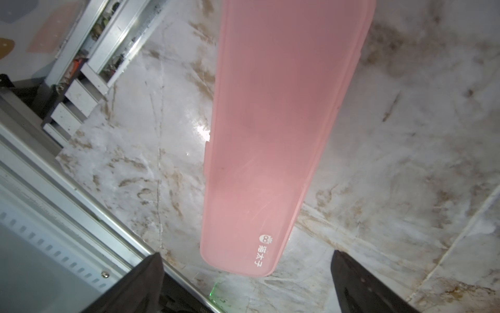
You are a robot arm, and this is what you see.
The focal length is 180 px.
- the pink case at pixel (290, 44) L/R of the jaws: Right.
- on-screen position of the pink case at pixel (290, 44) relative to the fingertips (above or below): Above.
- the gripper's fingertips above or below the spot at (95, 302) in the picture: Above.
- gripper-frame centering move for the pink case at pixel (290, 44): Right 0.9 inches, up 3.9 inches.
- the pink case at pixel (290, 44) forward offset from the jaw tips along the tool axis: 1.9 inches.
